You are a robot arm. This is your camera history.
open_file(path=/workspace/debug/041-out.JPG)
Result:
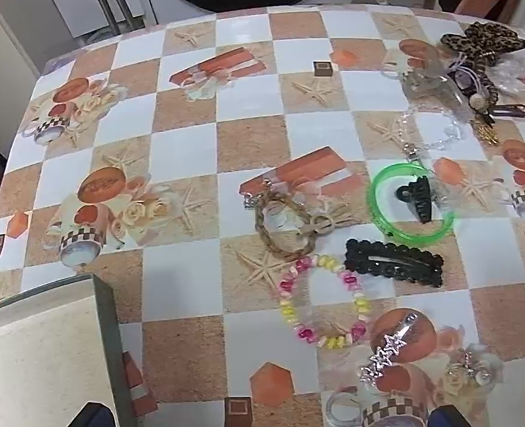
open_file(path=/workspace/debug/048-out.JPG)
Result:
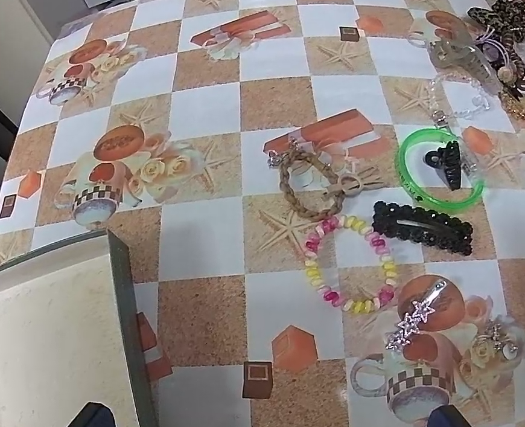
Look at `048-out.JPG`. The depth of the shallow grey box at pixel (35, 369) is 0.24 metres.
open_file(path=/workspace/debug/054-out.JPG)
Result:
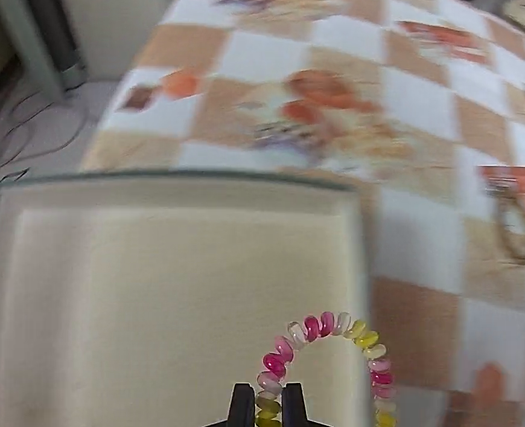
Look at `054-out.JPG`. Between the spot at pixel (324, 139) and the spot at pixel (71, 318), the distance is 0.20 metres.
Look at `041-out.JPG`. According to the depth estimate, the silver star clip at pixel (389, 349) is 0.24 metres from the camera.
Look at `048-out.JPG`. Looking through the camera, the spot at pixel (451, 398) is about 0.21 metres away.
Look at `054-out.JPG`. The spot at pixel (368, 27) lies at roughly 0.32 metres from the camera.
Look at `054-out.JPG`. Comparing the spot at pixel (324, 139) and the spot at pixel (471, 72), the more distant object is the spot at pixel (471, 72).
